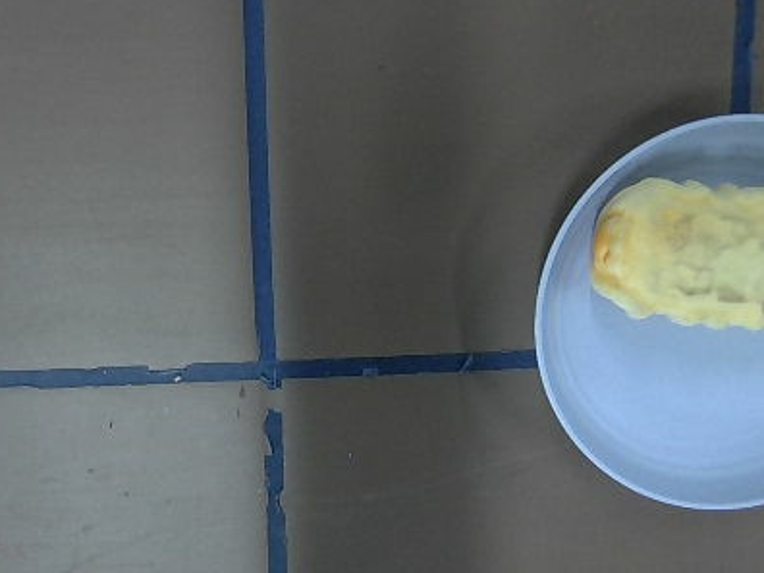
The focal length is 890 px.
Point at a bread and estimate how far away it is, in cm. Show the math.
Location: (691, 253)
Endpoints: (742, 327), (755, 187)
Apparent size = √((755 − 742)² + (327 − 187)²) = 141 px
True size ≈ 6.7 cm
Depth = focal length × true size ÷ apparent size = 890 × 6.7 ÷ 141 = 42.3 cm
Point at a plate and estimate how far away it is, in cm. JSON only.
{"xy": [699, 417], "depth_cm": 47.5}
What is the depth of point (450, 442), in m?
0.48
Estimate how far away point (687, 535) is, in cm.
49.0
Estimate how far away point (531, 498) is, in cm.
48.3
